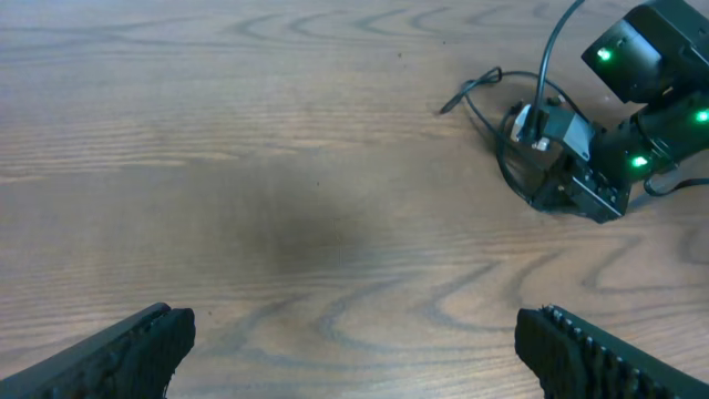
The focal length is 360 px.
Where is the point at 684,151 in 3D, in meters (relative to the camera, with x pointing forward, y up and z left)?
(0.300, 0.041, -0.274)

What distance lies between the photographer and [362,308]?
373 millimetres

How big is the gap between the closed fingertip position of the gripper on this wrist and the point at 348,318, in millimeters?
285

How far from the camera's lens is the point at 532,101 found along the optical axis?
538 mm

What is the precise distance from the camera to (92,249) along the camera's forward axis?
38.0 cm

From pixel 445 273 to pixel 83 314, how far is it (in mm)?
371

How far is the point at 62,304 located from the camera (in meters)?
0.352

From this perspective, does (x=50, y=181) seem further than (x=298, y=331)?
Yes

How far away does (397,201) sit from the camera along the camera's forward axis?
438mm

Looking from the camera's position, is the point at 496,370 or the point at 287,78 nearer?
the point at 496,370

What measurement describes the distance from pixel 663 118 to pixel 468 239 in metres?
0.210

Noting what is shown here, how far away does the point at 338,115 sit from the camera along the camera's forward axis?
49.5cm

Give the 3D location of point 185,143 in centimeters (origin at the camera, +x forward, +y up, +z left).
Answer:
(45.5, 7.2, 21.9)

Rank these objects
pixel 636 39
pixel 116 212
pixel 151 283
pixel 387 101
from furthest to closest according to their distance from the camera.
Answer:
pixel 387 101, pixel 116 212, pixel 151 283, pixel 636 39

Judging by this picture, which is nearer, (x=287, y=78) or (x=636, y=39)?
(x=636, y=39)

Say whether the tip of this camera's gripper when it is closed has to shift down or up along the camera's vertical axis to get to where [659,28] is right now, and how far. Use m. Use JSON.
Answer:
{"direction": "up", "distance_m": 0.167}

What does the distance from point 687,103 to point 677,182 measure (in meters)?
0.269

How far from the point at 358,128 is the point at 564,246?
29.5 centimetres

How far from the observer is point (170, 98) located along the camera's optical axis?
488 millimetres

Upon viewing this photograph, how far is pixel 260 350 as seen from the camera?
0.347m

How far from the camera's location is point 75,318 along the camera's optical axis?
0.347 metres

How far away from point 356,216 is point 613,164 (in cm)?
26.4

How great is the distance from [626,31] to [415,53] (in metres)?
0.320

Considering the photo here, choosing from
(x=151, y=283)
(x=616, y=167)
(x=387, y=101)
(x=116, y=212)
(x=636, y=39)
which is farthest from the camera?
(x=387, y=101)

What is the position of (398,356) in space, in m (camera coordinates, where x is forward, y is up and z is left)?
(0.353, -0.154, -0.040)

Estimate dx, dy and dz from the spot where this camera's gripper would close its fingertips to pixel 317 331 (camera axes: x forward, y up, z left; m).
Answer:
(0.264, -0.098, 0.040)

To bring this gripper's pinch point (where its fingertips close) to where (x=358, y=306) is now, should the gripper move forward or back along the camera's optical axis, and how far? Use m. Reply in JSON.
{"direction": "forward", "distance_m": 0.279}
